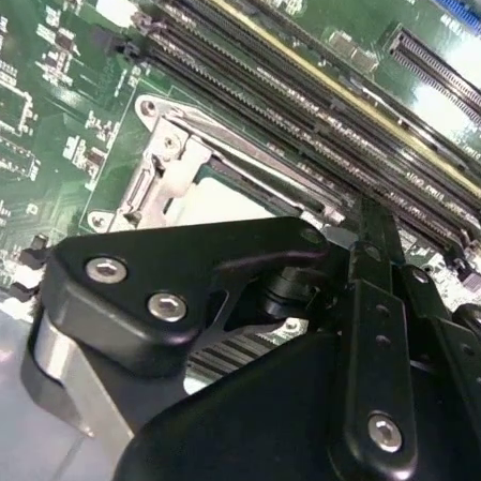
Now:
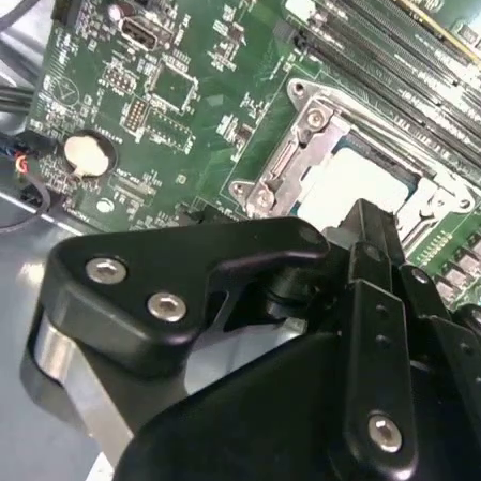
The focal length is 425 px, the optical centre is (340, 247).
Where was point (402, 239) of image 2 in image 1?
hidden
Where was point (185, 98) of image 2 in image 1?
[20, 116]
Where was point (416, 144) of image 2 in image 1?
[294, 173]
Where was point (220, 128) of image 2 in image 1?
[66, 151]
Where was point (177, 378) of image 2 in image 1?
on the gripper
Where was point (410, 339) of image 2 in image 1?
on the gripper
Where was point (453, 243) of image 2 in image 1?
hidden
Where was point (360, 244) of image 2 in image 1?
on the gripper
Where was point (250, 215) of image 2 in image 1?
hidden
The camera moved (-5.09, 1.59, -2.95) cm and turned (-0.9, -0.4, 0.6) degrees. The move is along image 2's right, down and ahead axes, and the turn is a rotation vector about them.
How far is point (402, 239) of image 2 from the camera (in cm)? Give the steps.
Match in image 1: hidden, so can't triangulate
Estimated depth: about 21.5 cm
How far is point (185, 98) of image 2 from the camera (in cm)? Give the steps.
Match in image 1: (20, 116)
Lens distortion: small
Without the rotation = (20, 116) rotated by (0.9, 0.4, -0.6) degrees = (22, 113)
Disparity in x = 22 - 185 = -163 px
Pixels from centre = 22 - 340 = -318 px
Depth = (focal length * move right - pixels from centre * move ahead) / disparity = (425 * (-5.09) - (-318) * (-2.95)) / (-163) = (-2163.25 - 938.1) / (-163) = -3101.35 / (-163) = 19.0 cm
